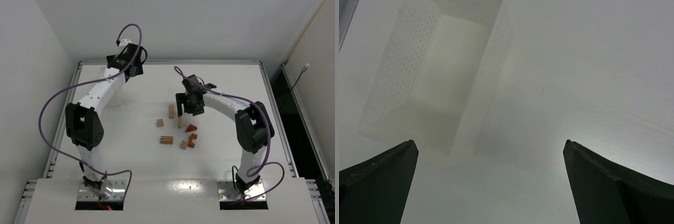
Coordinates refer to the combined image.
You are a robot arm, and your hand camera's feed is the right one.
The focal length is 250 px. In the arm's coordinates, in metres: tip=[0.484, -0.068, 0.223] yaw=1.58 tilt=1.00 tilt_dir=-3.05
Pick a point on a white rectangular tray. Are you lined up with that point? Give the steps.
White rectangular tray: pixel (453, 38)
Where the gripper would land if it went straight down: (513, 146)
Error right in the image ≈ -0.089 m
Error up in the image ≈ 0.163 m
Image right, in the arm's axes = (cos(yaw), sin(yaw)) = (cos(1.58), sin(1.58)) = (-0.009, 1.000)
Image up, in the arm's axes = (-sin(yaw), cos(yaw)) = (-1.000, -0.009)
Move = error right × image right + error up × image up = -0.089 × (-0.009, 1.000) + 0.163 × (-1.000, -0.009) = (-0.162, -0.090) m
Goal = tip + move = (0.484, -0.068) + (-0.162, -0.090) = (0.322, -0.158) m
Length of the move = √((-0.162)² + (-0.090)²) = 0.185 m
Lined up (within 0.02 m)? 0.185 ≥ 0.02, so no
